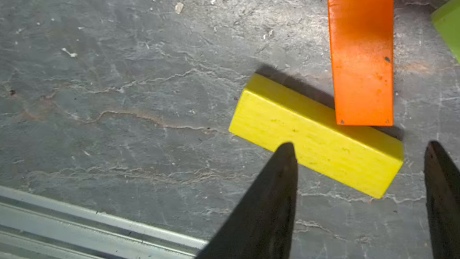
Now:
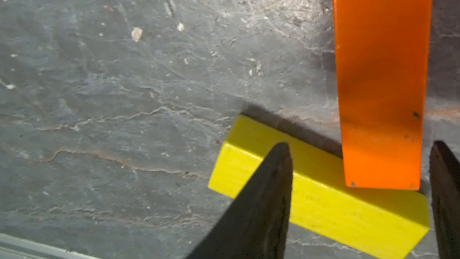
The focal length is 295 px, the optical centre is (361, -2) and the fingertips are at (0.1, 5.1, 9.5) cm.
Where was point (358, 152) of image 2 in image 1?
[345, 94]
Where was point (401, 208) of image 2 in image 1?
[379, 143]
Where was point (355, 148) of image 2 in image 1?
[343, 90]
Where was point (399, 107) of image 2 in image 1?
[374, 54]
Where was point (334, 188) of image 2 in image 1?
[328, 126]
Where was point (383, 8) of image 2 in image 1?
out of view
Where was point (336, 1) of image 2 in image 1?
out of view
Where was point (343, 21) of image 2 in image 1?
out of view
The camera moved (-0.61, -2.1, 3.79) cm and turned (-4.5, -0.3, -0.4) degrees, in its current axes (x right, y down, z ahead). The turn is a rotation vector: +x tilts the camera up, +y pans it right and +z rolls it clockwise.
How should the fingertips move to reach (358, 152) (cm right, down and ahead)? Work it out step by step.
Match in image 1: (345, 94)
Lens distortion: small
With the camera's turn undone = (345, 94) rotated by (4.5, 0.3, 0.4) degrees = (346, 69)
Parallax in y = 69 - 152 = -83 px
Pixels from centre = 69 - (-2) = 71 px
Depth = (focal length * move down - pixels from centre * move ahead) / parallax = (295 * (-2.1) - 71 * 3.79) / (-83) = (-619.5 - 269.09) / (-83) = -888.59 / (-83) = 10.7 cm
Right of the camera ≈ -0.1 cm
Down from the camera ≈ 5.2 cm
Offset = (right, down, depth) - fingertips = (-0.1, 5.2, 10.7) - (0.1, 5.1, 9.5) = (-0.2, 0.1, 1.2) cm
Is that point where the fingertips would close? maybe
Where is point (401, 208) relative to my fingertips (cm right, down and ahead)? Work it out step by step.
Match in image 1: (379, 143)
Lens distortion: small
With the camera's turn undone = (379, 143) rotated by (4.5, 0.3, 0.4) degrees = (379, 115)
Parallax in y = 115 - 208 = -93 px
Pixels from centre = 115 - (-2) = 117 px
Depth = (focal length * move down - pixels from centre * move ahead) / parallax = (295 * (-2.1) - 117 * 3.79) / (-93) = (-619.5 - 443.43) / (-93) = -1062.93 / (-93) = 11.4 cm
Right of the camera ≈ 1.5 cm
Down from the camera ≈ 7.6 cm
Offset = (right, down, depth) - fingertips = (1.5, 7.6, 11.4) - (0.1, 5.1, 9.5) = (1.4, 2.5, 1.9) cm
Is that point where the fingertips would close? no
